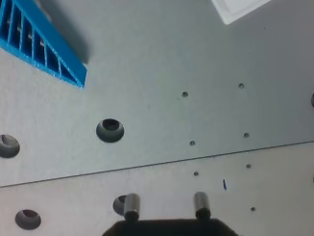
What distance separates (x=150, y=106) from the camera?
0.374 metres

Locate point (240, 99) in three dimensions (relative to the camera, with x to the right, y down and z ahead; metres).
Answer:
(0.054, -0.012, 0.374)

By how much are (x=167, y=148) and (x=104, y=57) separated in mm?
76

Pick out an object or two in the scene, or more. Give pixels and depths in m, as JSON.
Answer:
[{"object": "grey metal plate", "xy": [163, 67], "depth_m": 0.362}]

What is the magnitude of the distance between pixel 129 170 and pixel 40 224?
7.8cm

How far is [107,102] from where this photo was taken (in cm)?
37.2

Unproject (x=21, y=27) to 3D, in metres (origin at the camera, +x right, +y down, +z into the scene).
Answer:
(-0.074, -0.050, 0.322)

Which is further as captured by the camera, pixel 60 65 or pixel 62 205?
pixel 62 205

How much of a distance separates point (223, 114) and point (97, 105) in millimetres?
81

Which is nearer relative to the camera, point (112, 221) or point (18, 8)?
point (18, 8)

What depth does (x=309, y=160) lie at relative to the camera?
39.6 centimetres

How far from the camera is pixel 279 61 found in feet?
1.192

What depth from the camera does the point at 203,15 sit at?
34.8cm

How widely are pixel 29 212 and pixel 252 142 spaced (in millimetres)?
162

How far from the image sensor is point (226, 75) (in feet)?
1.202

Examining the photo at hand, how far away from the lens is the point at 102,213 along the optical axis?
0.411m

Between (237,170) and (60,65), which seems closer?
(60,65)

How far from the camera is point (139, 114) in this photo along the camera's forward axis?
1.234 feet
